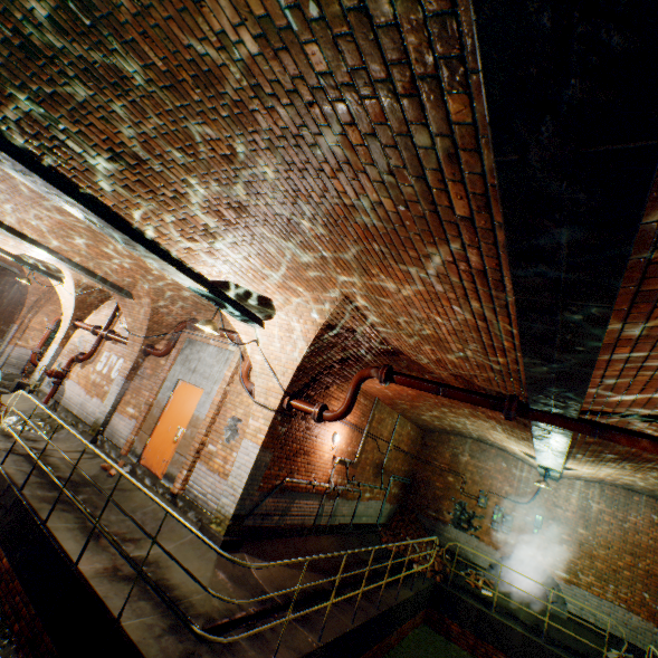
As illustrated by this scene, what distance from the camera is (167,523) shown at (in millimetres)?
6802

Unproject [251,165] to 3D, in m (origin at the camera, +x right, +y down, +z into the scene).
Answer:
(-0.66, -1.40, 3.03)

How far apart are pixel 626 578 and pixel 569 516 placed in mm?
1916

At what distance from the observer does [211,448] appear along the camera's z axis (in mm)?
7657

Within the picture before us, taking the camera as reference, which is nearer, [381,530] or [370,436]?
[370,436]

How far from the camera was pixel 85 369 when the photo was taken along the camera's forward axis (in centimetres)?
1150

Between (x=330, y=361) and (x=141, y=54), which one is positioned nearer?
(x=141, y=54)

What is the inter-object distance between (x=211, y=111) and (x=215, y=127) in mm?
166

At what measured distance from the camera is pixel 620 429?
14.9 ft

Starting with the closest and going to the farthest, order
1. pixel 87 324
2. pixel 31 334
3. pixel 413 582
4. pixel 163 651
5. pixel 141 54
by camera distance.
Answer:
pixel 141 54
pixel 163 651
pixel 413 582
pixel 87 324
pixel 31 334

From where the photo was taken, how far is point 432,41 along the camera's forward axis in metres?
1.40

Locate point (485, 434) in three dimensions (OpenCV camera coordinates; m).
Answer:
(5.08, 3.42, 11.79)

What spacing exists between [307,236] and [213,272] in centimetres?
215

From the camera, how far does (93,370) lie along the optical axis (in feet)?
36.9

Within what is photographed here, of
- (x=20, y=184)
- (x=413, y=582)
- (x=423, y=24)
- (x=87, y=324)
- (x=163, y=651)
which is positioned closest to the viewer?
(x=423, y=24)

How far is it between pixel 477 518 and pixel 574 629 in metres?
3.64

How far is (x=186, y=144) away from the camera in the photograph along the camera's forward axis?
121 inches

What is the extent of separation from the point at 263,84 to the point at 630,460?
375 inches

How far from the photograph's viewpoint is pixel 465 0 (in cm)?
121

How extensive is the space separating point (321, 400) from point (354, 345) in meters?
2.62

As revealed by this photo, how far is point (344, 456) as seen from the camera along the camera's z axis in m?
10.1

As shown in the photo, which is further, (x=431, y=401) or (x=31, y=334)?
(x=31, y=334)

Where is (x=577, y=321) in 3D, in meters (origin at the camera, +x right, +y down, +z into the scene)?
(1.74, -0.06, 2.55)
